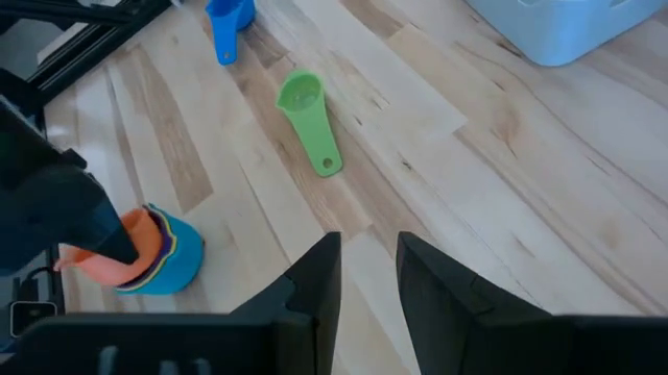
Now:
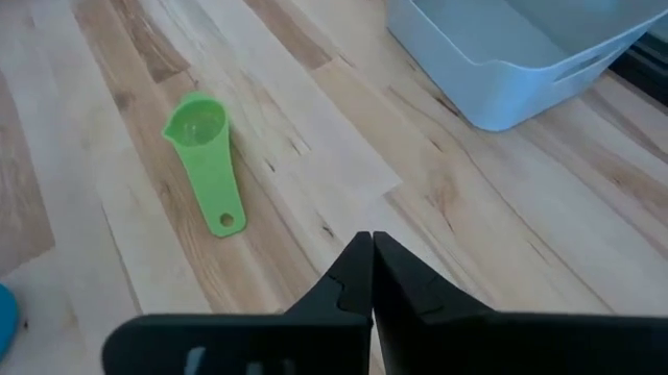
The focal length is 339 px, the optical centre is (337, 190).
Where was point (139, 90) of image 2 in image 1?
[254, 76]
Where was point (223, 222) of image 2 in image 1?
[325, 165]
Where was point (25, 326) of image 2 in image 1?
[204, 243]
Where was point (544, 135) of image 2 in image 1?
[611, 62]
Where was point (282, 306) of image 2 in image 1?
[374, 223]
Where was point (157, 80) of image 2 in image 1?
[266, 67]
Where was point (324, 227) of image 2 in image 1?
[403, 163]
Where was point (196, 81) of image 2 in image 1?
[295, 63]
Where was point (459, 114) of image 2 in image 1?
[522, 55]
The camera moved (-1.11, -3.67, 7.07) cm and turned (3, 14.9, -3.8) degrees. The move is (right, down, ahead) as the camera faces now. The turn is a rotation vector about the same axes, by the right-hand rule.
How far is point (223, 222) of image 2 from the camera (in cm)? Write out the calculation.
Match in image 1: (325, 165)
Lens distortion: small
Without the rotation = (325, 165) rotated by (-3, -14.9, 3.8) degrees = (235, 178)
Parallax in y = 178 - 222 = -44 px
Pixels from centre = 178 - 190 = -12 px
Depth = (focal length × move down - pixels from centre × move ahead) / parallax = (339 × (-3.67) - (-12) × 7.07) / (-44) = (-1244.13 - (-84.84)) / (-44) = -1159.29 / (-44) = 26.3 cm
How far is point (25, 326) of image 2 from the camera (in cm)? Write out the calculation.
Match in image 1: (204, 243)
Lens distortion: small
Without the rotation = (204, 243) rotated by (-3, -14.9, 3.8) degrees = (81, 258)
Parallax in y = 258 - 326 = -68 px
Pixels from centre = 258 - 190 = 68 px
Depth = (focal length × move down - pixels from centre × move ahead) / parallax = (339 × (-3.67) - 68 × 7.07) / (-68) = (-1244.13 - 480.76) / (-68) = -1724.89 / (-68) = 25.4 cm
